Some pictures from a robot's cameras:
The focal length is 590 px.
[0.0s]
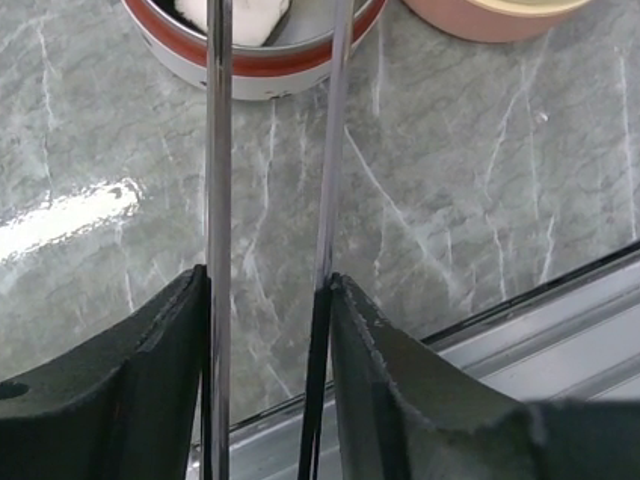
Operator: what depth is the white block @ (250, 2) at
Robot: 24.1 centimetres
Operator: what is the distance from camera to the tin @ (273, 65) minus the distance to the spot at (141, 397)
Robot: 14.4 centimetres
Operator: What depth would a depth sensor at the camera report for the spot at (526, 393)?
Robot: 27.7 centimetres
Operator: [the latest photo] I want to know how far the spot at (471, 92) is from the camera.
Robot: 28.7 centimetres
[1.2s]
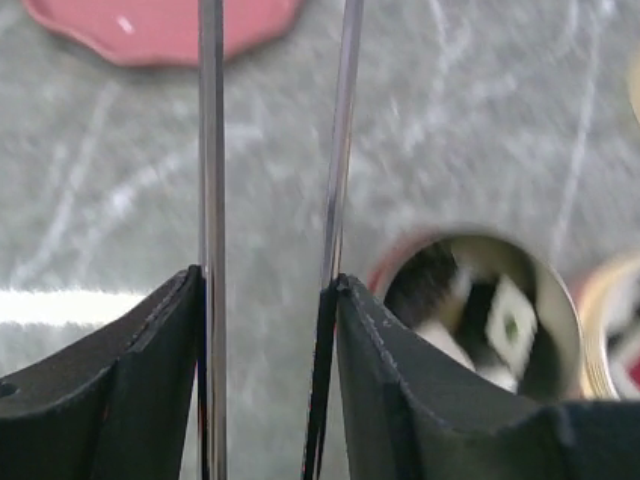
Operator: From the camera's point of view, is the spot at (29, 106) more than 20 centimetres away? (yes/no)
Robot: yes
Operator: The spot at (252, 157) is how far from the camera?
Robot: 34.8 centimetres
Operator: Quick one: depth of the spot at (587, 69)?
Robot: 42.4 centimetres
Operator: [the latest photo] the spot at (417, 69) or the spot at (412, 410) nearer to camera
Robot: the spot at (412, 410)
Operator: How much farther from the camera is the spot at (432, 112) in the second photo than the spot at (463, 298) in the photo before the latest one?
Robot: 10.5 centimetres
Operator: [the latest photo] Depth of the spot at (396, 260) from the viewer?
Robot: 29.3 centimetres
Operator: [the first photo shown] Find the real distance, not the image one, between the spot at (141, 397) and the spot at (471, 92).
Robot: 24.3 centimetres
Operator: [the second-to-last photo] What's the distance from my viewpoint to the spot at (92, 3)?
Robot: 26.0 centimetres
